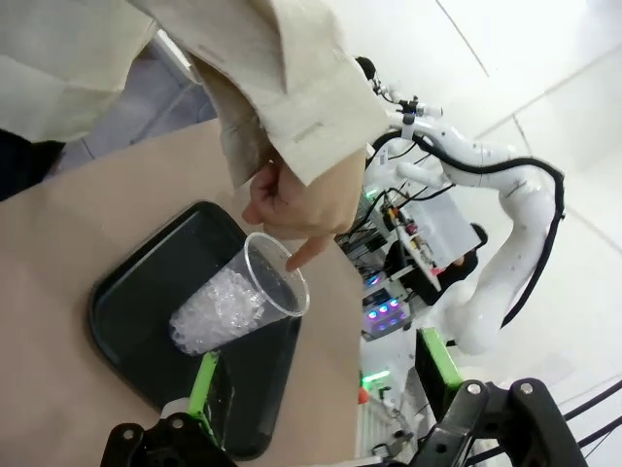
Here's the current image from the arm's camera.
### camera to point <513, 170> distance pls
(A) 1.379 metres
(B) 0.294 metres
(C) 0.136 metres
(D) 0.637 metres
(D)

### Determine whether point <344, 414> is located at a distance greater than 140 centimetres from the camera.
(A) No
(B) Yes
(A)

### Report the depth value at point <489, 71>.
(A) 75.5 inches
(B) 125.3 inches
(B)

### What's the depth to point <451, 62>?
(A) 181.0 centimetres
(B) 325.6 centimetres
(B)

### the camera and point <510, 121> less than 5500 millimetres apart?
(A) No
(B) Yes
(B)

